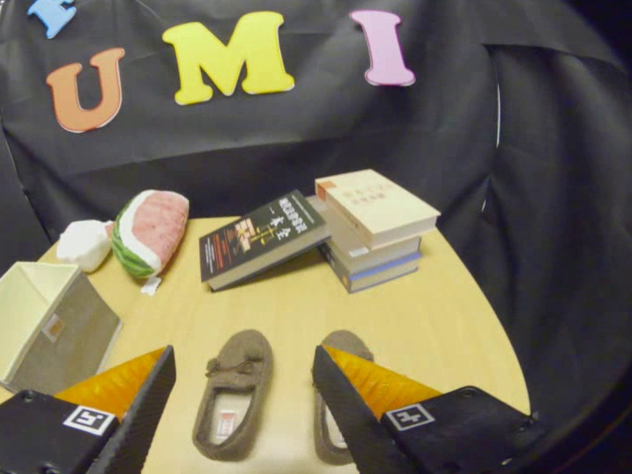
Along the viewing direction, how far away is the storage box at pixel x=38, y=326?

Approximately 0.212 m.

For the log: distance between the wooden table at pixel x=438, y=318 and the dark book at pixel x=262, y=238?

The distance is about 0.372 m.

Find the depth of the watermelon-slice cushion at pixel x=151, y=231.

0.526 m from the camera.

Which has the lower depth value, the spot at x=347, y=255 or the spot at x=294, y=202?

Going with the spot at x=347, y=255.

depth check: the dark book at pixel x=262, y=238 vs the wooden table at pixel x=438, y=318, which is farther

The dark book is deeper.

